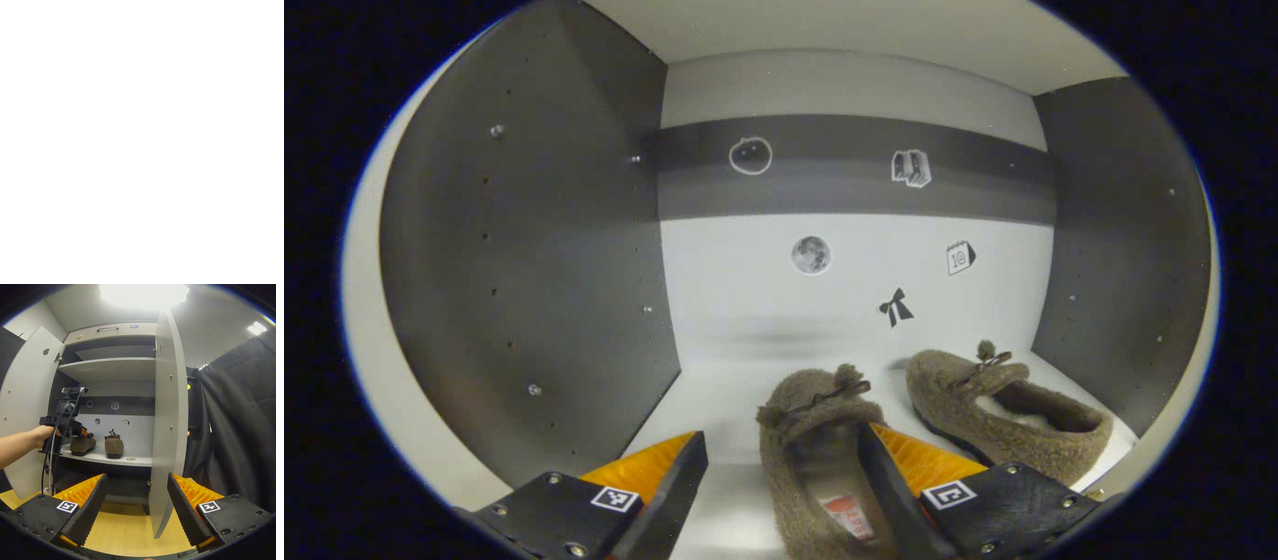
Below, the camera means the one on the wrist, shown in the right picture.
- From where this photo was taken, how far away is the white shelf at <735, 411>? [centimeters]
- 29.6 centimeters.
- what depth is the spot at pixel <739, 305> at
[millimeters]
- Maybe 347 millimeters.
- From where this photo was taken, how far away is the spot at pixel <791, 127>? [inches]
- Maybe 11.1 inches.
